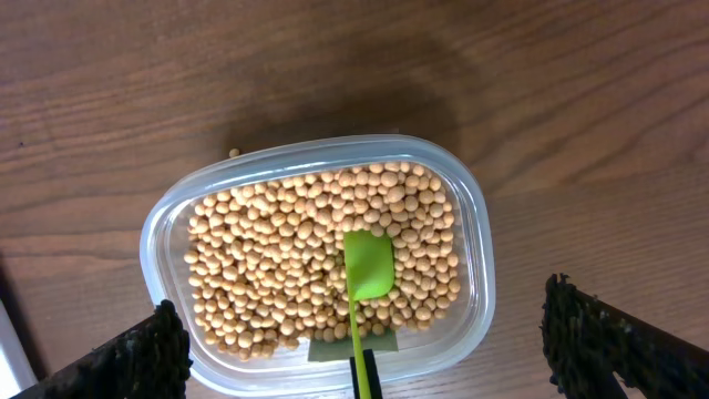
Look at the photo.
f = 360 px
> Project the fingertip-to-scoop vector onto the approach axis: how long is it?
7.8 centimetres
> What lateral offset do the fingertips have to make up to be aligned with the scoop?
right 0.8 centimetres
